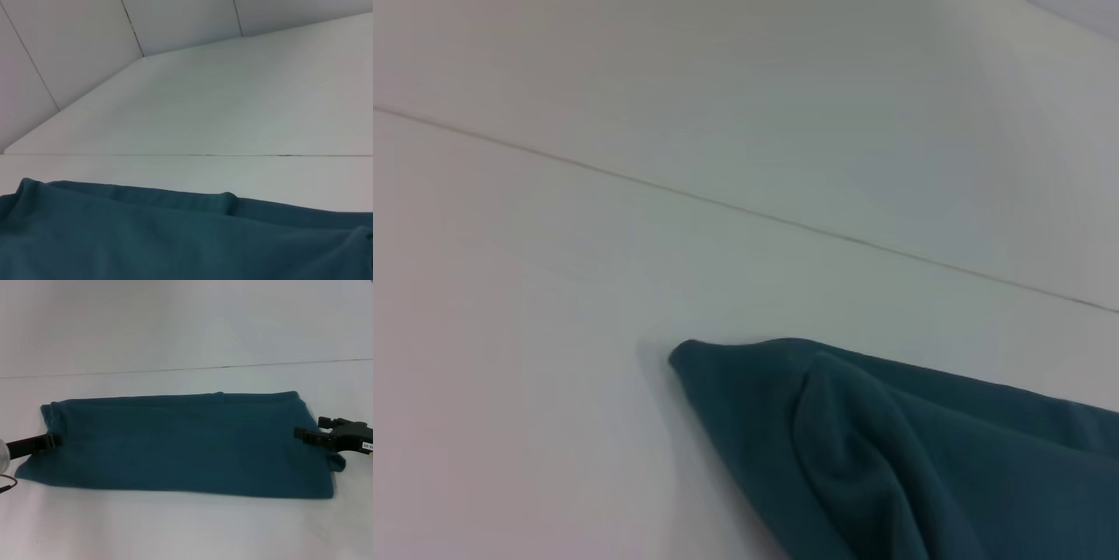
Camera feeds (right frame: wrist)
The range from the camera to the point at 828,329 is 31 cm.
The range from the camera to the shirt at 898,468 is 25 cm.
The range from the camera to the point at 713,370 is 26 cm.
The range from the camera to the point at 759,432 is 25 cm.
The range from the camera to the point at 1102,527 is 28 cm.
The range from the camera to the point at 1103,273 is 45 cm.
